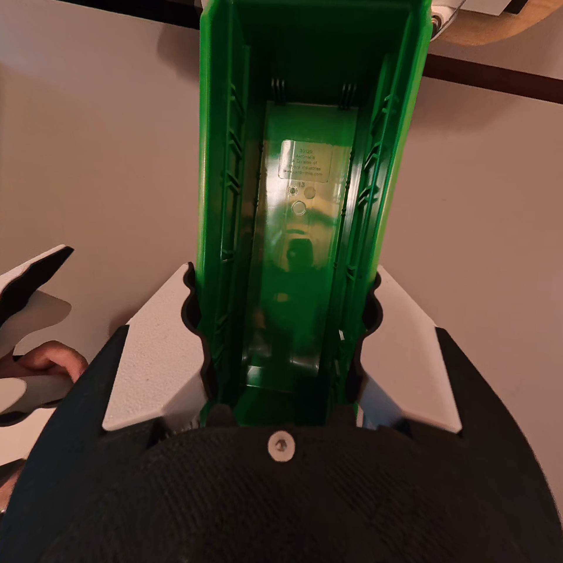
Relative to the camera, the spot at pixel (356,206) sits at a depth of 14.9 cm.
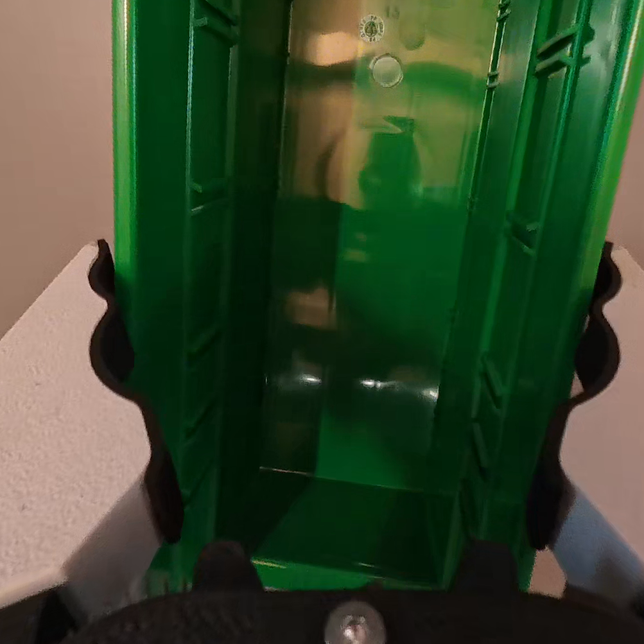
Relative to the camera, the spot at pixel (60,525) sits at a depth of 6.8 cm.
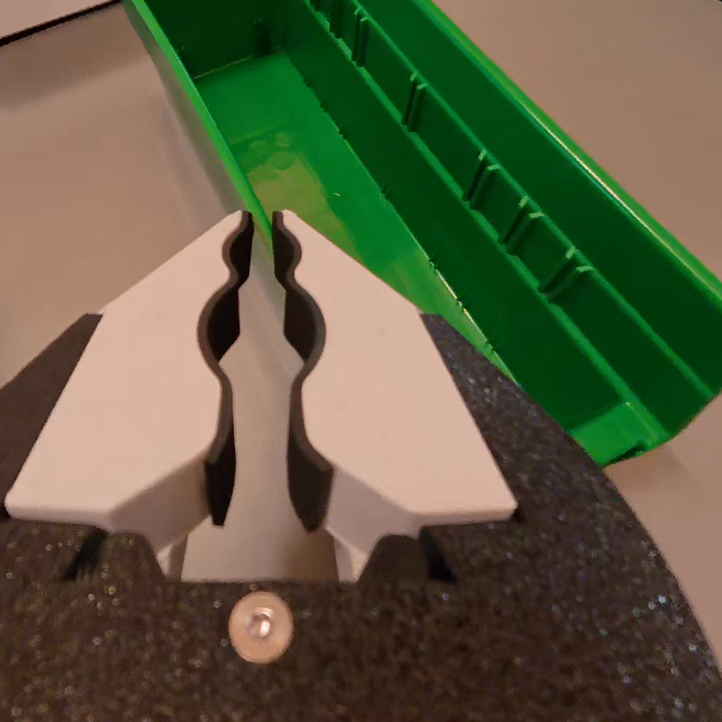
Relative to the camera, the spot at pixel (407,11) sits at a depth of 18.7 cm.
